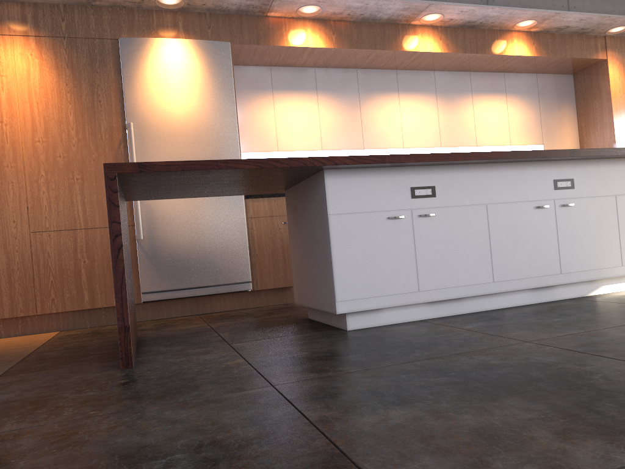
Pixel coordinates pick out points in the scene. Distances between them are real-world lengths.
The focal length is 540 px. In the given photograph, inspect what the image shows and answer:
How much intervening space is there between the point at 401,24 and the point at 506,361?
4490mm

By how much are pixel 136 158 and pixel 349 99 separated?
2426 mm

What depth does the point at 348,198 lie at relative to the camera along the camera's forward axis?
9.95ft

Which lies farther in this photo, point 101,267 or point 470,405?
point 101,267

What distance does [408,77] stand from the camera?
243 inches

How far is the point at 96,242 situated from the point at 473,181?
3127 millimetres

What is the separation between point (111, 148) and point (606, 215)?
391cm

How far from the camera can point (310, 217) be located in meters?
3.30

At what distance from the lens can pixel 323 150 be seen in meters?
5.81

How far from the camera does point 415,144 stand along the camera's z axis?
6177mm

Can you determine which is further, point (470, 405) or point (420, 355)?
point (420, 355)

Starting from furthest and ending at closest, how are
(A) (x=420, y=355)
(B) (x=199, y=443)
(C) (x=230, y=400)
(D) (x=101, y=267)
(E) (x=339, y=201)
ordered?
(D) (x=101, y=267) → (E) (x=339, y=201) → (A) (x=420, y=355) → (C) (x=230, y=400) → (B) (x=199, y=443)

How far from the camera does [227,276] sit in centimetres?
482

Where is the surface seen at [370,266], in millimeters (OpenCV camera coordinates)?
(196, 114, 3058)

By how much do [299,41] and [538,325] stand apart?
370 cm

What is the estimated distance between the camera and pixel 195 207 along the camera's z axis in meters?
4.74

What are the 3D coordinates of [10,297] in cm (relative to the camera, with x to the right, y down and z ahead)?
(-259, 41, 432)

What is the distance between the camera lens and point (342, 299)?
9.83 ft

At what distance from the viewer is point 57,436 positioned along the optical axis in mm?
1551

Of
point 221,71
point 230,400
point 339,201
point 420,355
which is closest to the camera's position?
point 230,400

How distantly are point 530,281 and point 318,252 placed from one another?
136 centimetres

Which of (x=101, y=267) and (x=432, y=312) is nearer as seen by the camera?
(x=432, y=312)

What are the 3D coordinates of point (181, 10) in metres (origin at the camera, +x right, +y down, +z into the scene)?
(-1.38, -2.10, 4.83)
